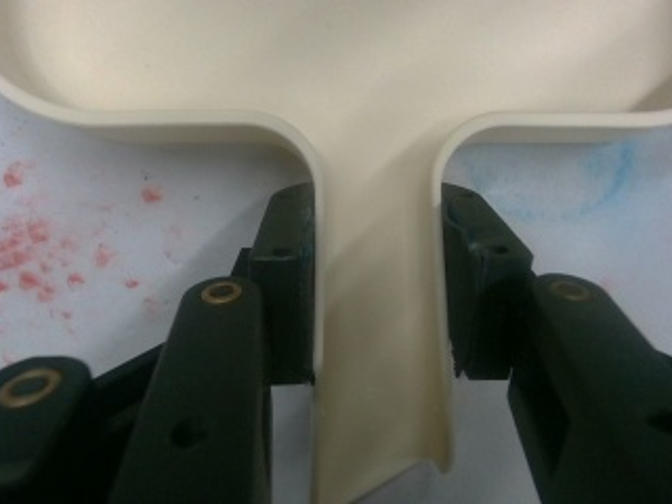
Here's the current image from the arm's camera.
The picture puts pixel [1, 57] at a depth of 9 cm.
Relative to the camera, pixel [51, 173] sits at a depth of 11 cm.
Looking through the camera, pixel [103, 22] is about 10 cm away.
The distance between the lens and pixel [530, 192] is 11 cm.
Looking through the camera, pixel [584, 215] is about 11 cm away.
